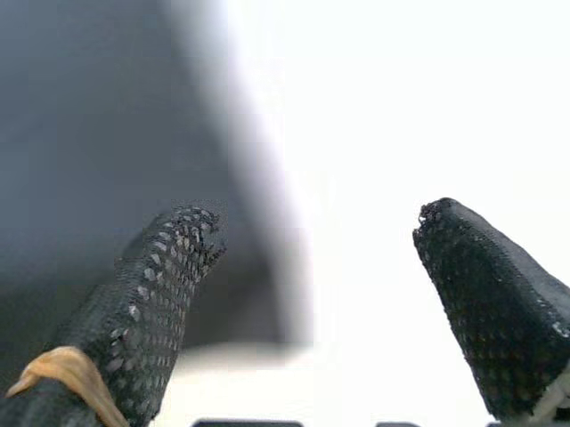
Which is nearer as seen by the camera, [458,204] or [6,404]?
[6,404]

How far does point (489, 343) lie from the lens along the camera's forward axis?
70mm

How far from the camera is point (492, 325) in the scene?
6.9 centimetres

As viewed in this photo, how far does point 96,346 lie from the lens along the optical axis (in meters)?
0.058

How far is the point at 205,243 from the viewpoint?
0.096 m

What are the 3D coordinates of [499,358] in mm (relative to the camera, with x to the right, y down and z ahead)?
(39, 28, 67)

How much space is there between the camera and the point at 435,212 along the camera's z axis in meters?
0.092

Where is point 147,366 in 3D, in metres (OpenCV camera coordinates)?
(-0.026, 0.029, 0.066)

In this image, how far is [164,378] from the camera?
0.242ft

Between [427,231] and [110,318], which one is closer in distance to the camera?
[110,318]

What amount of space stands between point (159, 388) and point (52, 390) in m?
0.020

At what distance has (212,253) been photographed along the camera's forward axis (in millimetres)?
102

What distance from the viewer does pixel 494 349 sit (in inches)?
2.69

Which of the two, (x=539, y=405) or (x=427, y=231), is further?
(x=427, y=231)

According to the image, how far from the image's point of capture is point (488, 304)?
0.070 metres

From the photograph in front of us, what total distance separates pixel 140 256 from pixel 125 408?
0.027 meters

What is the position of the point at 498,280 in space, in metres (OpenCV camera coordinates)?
(0.040, 0.014, 0.068)

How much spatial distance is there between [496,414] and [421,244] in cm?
4.3

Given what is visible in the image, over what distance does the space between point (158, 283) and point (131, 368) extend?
1.6cm

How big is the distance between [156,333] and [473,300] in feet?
0.211
